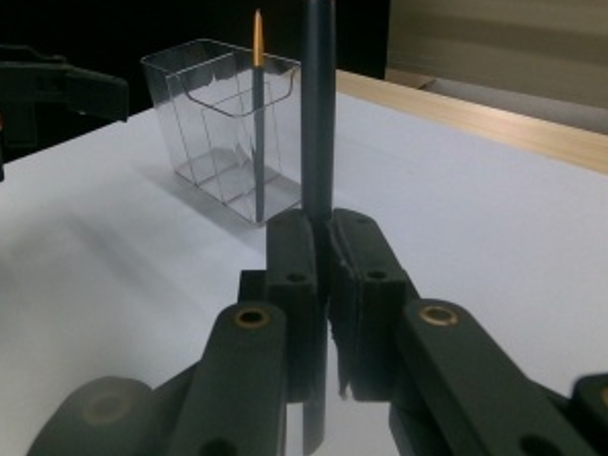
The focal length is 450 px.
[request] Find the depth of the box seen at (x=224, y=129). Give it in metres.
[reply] 0.283 m.
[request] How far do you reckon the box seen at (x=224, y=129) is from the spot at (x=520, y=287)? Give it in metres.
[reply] 0.198 m.
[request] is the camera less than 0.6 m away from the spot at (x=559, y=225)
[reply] Yes.
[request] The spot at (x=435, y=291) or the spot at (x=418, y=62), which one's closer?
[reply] The spot at (x=435, y=291).
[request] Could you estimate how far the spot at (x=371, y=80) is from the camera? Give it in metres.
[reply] 0.562 m.
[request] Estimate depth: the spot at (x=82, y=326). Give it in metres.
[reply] 0.254 m.
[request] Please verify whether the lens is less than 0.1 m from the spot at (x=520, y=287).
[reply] No.
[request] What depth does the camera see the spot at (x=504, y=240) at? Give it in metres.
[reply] 0.282 m.
